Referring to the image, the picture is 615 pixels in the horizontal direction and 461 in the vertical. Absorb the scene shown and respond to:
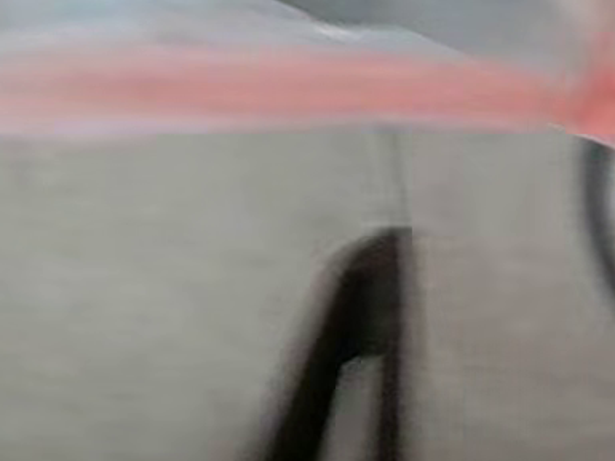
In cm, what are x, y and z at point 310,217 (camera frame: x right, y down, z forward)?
(0.3, -0.7, 60.4)

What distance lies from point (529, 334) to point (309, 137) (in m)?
0.174

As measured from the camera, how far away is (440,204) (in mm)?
584

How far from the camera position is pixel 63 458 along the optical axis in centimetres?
71.3

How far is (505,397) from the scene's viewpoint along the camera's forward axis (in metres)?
0.625

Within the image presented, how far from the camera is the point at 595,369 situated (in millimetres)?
605

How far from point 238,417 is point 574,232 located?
0.248 m

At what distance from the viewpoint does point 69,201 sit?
63.3cm

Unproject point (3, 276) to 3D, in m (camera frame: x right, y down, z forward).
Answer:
(-0.182, 0.029, 0.664)

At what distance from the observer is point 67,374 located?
2.245 feet

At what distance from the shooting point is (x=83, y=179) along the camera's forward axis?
0.625m

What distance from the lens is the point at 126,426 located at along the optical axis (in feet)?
2.272

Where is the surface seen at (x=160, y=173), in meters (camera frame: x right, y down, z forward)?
(-0.082, -0.032, 0.613)

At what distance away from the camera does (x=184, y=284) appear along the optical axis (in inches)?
25.17
